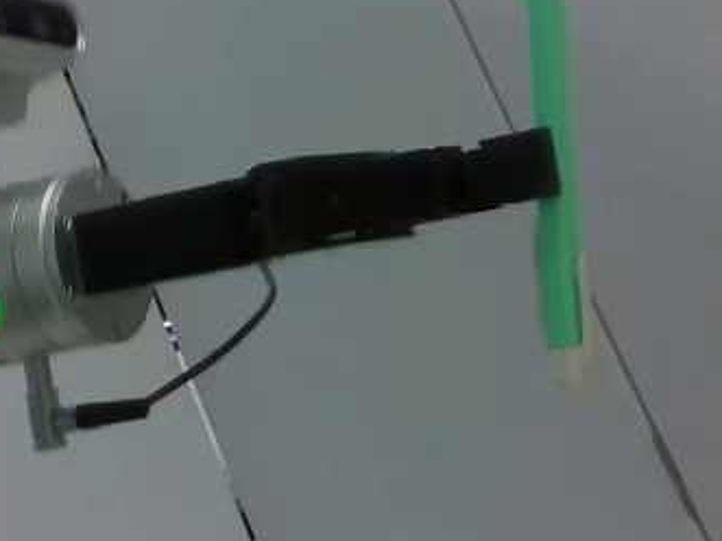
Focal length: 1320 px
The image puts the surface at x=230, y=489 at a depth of 1.037 m.
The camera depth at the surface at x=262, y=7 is 0.890 m.
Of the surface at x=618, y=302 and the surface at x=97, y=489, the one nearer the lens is the surface at x=618, y=302.
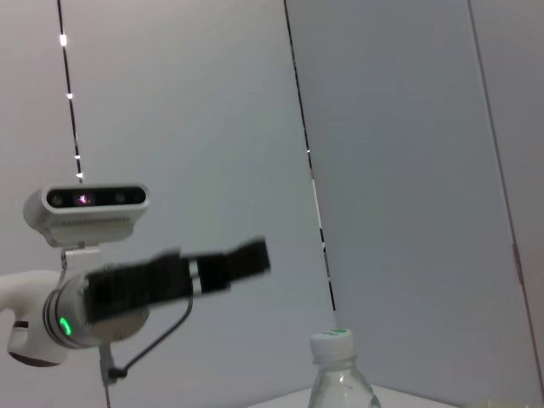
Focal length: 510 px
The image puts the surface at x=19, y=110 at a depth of 0.812 m.
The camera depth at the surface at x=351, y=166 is 0.870 m.
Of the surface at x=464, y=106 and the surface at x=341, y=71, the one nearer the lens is the surface at x=464, y=106.
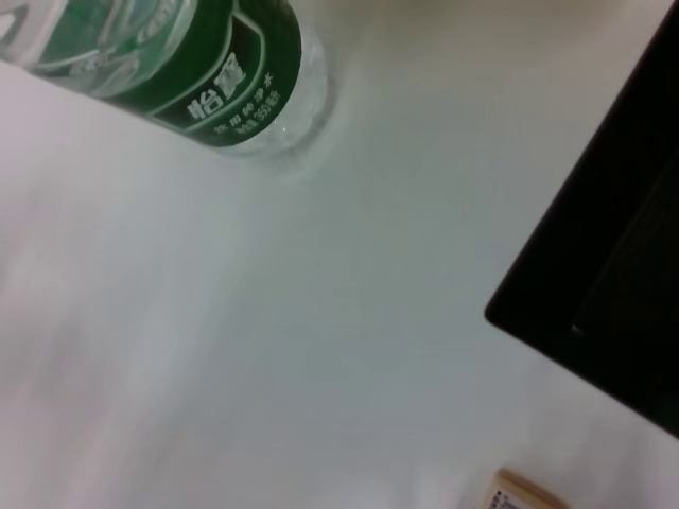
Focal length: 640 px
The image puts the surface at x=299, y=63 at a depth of 0.216 m.
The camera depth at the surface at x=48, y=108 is 0.311 m.
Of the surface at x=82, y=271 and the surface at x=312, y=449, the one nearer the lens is the surface at x=312, y=449.
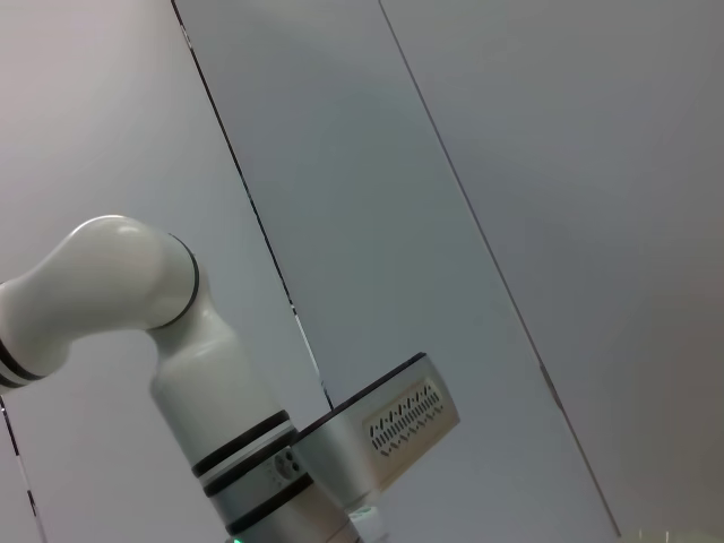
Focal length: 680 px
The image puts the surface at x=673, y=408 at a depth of 0.608 m.
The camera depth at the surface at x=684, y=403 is 0.598 m.
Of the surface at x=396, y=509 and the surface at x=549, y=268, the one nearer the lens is the surface at x=549, y=268.
